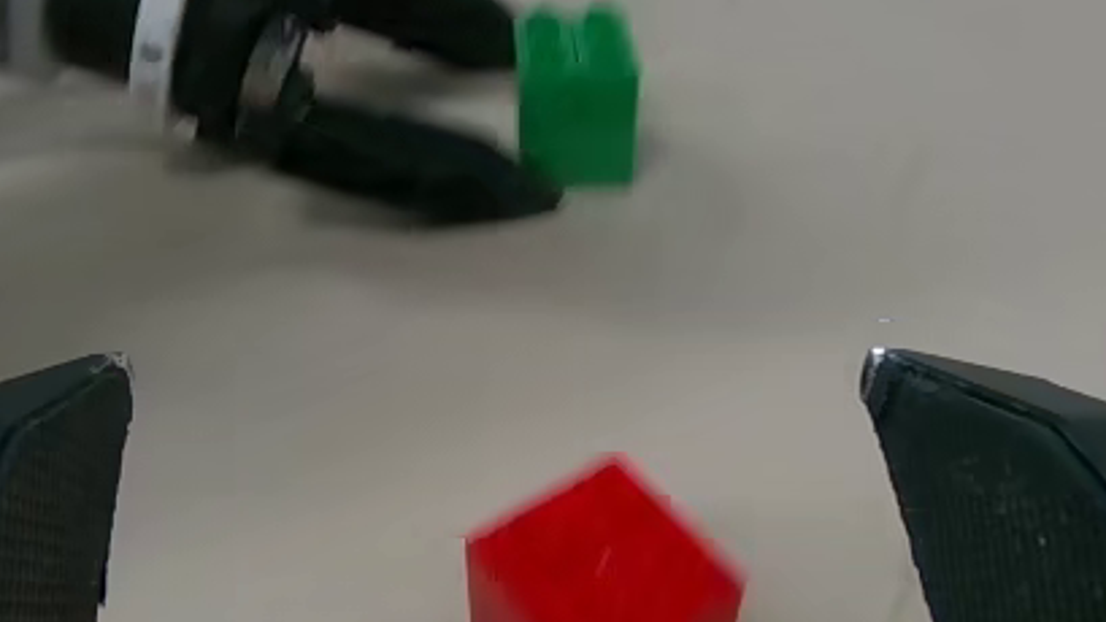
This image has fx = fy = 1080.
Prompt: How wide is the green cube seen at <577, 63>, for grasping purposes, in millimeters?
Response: 28 millimeters

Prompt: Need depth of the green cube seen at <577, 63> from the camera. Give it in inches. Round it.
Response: 10 inches

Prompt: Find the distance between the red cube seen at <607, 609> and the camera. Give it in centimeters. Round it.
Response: 15 centimeters

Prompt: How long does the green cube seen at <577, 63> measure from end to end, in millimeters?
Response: 41 millimeters

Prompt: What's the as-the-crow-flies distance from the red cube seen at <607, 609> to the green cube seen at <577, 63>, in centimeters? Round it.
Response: 15 centimeters

